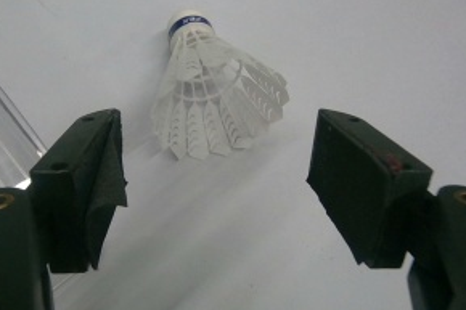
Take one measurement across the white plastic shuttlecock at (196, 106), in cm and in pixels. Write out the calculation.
Real size ≈ 6.1 cm
Opposite edges: (164, 148), (239, 50)
Size in the image = √((239 - 164)² + (148 - 50)²) = 123 px
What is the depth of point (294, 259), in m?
0.17
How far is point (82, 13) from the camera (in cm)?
20.5
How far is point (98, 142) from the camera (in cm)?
9.2
